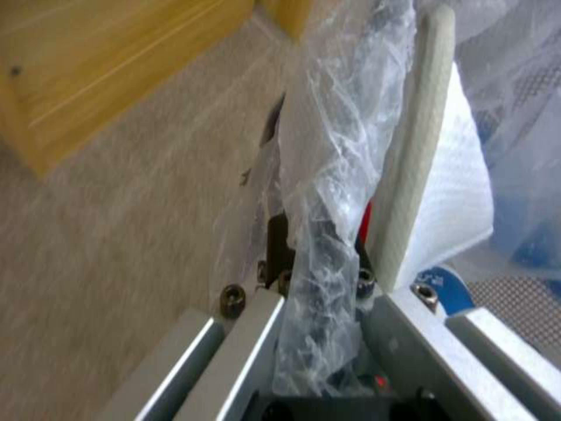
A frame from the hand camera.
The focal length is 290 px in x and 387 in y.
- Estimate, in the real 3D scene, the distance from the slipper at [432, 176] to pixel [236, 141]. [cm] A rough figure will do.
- approximately 57 cm
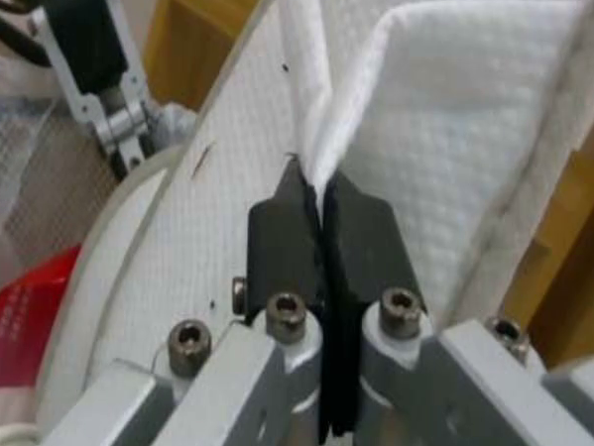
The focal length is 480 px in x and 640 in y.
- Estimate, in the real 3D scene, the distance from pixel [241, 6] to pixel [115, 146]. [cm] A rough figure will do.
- approximately 42 cm
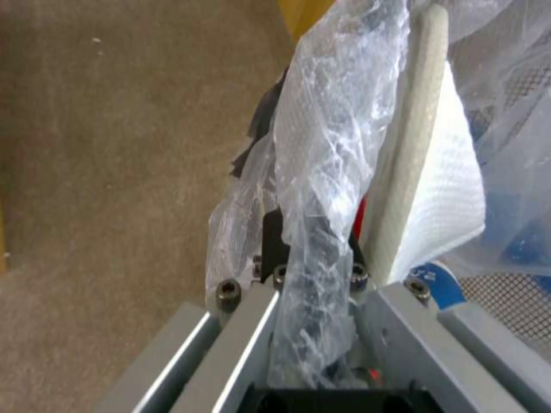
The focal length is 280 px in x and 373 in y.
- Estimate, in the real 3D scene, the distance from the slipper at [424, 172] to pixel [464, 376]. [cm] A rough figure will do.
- approximately 6 cm
